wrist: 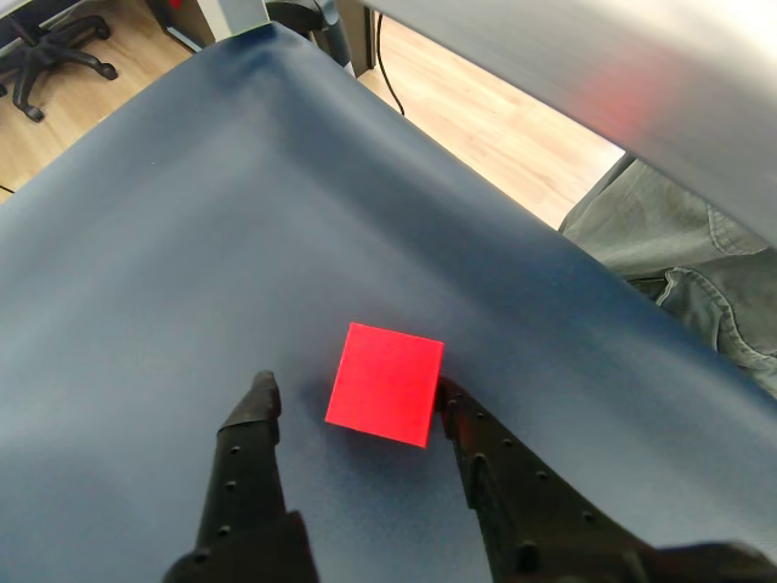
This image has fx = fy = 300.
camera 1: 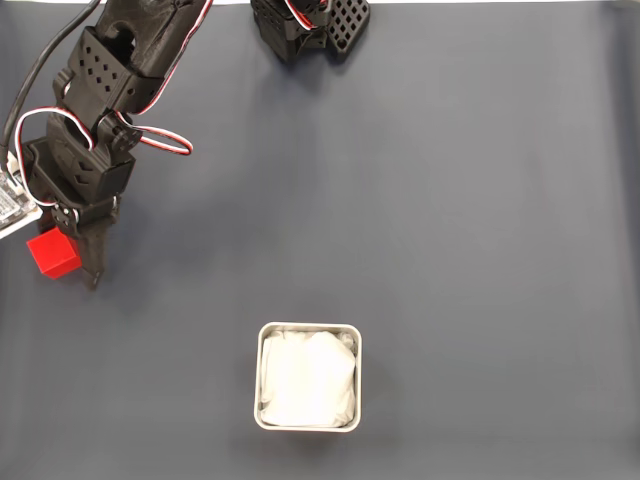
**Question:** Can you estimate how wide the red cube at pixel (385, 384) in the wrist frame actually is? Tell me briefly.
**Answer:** About 3.9 centimetres.

